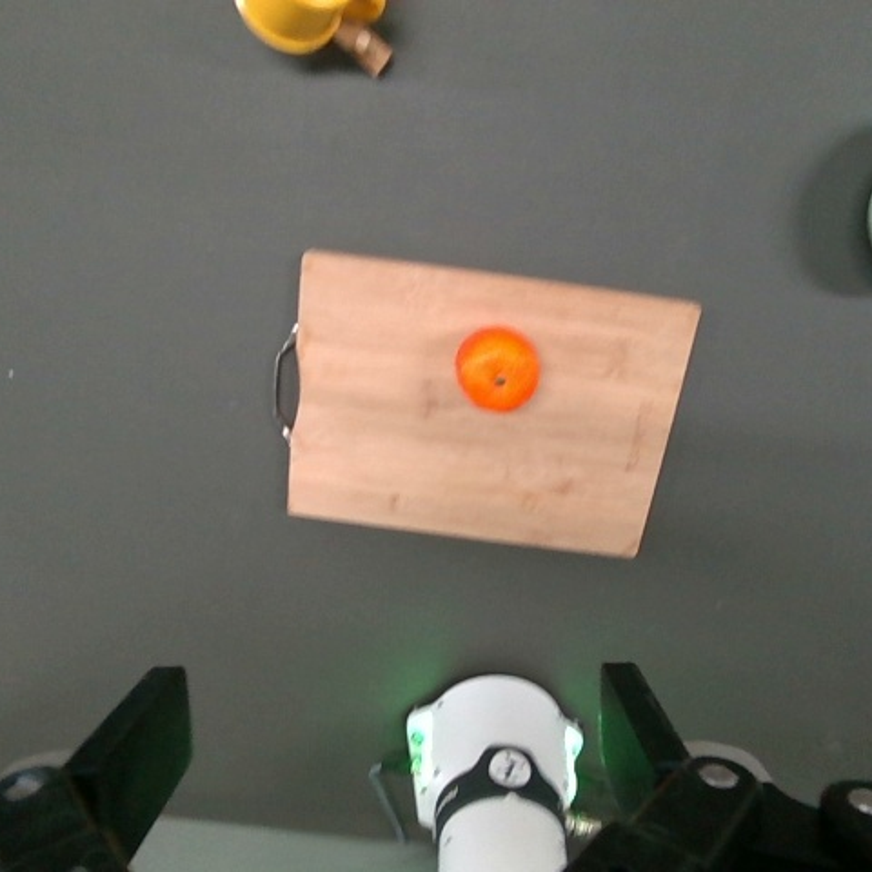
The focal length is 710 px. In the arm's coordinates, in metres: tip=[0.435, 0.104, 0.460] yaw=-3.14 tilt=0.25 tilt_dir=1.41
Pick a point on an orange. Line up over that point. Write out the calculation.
Orange: at (498, 367)
Spot straight below the gripper: (450, 338)
Gap right in the image: about 0.039 m
Gap up in the image: about -0.012 m
Image right, in the arm's axes = (cos(yaw), sin(yaw)) = (cos(-3.14), sin(-3.14)) = (-1.000, -0.002)
Image up, in the arm's axes = (-sin(yaw), cos(yaw)) = (0.002, -1.000)
Move = gap right * image right + gap up * image up = 0.039 * (-1.000, -0.002) + (-0.012) * (0.002, -1.000) = (-0.039, 0.012) m
New position = tip + move = (0.435, 0.104) + (-0.039, 0.012) = (0.396, 0.116) m
Length of the move = sqrt((-0.039)^2 + 0.012^2) = 0.041 m
Lined up before moving (within 0.02 m)? 0.041 >= 0.02, so no
